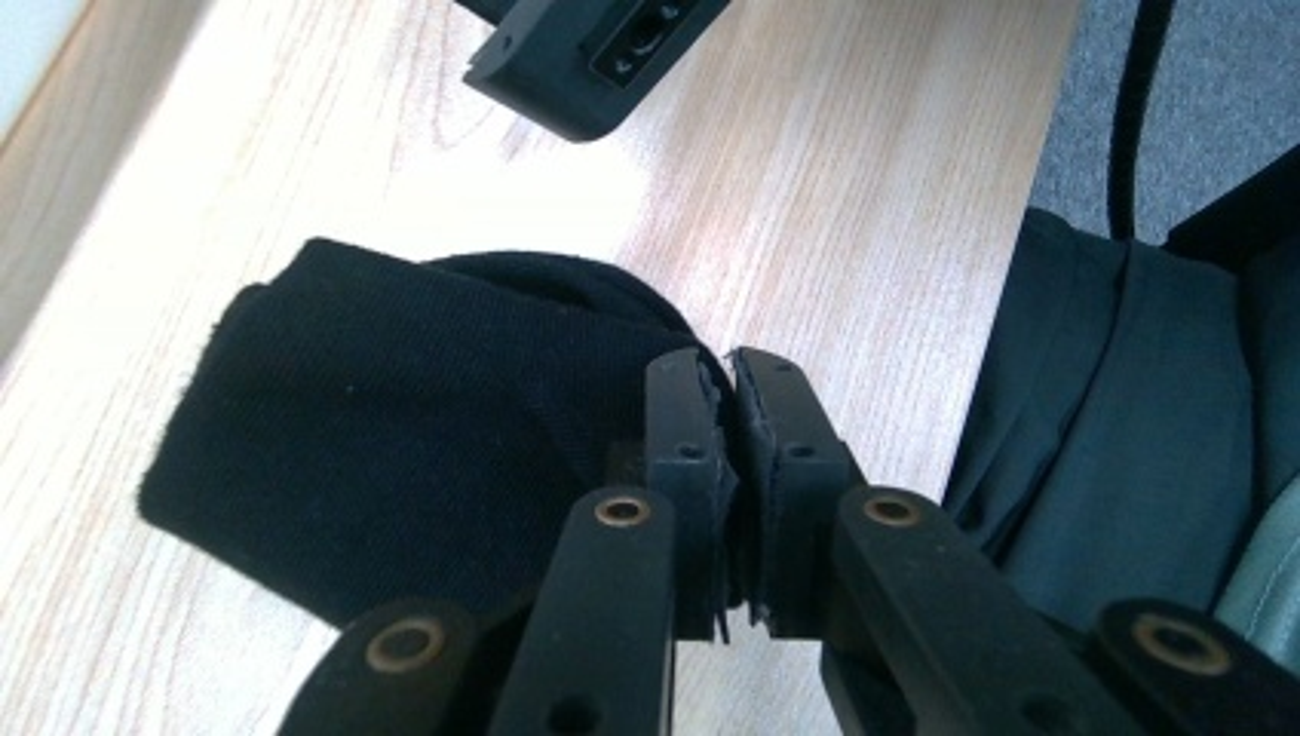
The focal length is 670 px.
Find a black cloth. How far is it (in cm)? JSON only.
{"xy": [418, 394], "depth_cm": 10.0}
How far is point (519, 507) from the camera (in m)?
0.10
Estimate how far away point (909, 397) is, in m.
0.15
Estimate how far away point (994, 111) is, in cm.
16.5
